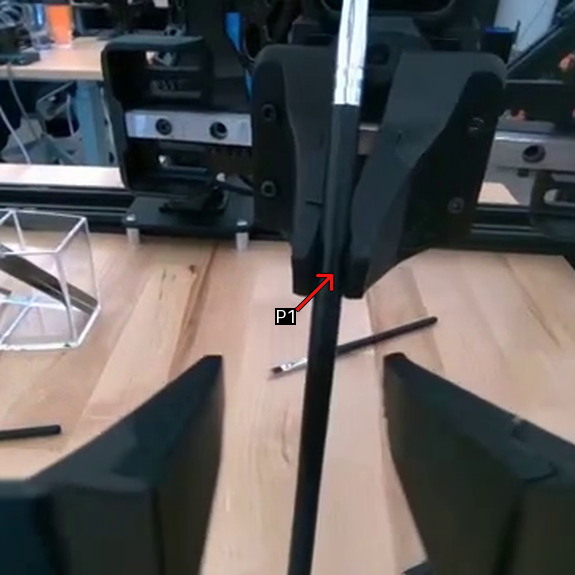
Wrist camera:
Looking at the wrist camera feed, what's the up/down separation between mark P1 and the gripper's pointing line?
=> up 2.3 cm
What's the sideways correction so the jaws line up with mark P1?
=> right 0.4 cm
